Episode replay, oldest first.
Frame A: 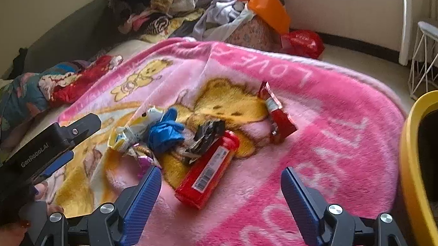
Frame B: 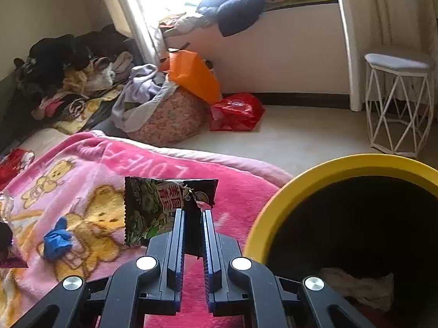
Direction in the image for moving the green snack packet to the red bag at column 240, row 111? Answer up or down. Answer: up
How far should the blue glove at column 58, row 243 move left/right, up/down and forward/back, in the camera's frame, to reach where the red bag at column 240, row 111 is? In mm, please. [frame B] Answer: right 499, up 423, forward 1116
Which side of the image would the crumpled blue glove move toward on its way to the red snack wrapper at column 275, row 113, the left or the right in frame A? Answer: right
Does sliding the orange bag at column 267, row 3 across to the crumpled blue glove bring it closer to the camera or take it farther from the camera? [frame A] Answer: closer
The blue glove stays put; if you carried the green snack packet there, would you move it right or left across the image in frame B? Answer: left
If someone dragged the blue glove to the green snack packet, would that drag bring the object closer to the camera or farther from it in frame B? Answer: closer
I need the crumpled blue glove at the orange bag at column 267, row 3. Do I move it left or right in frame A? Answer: right
